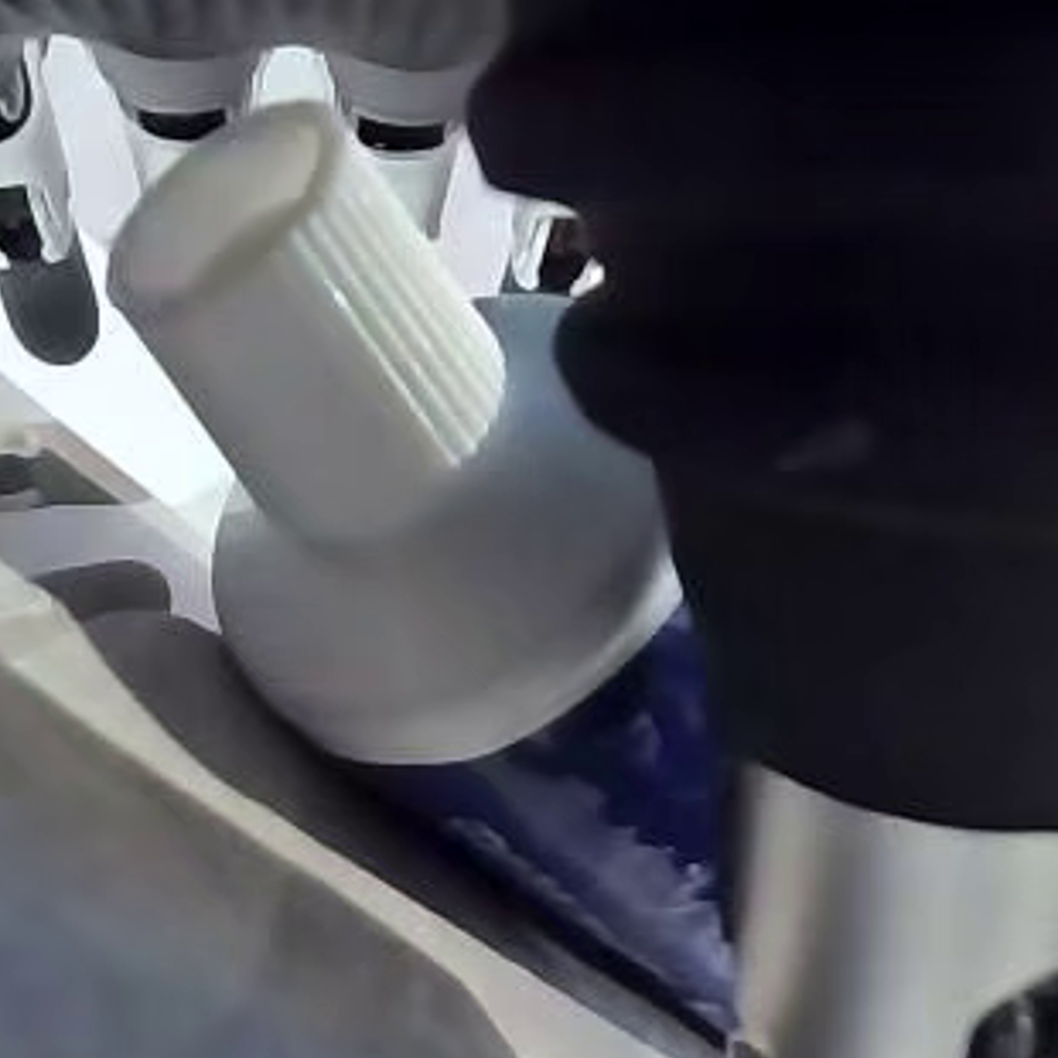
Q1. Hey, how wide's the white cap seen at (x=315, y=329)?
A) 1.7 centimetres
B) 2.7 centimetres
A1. B)

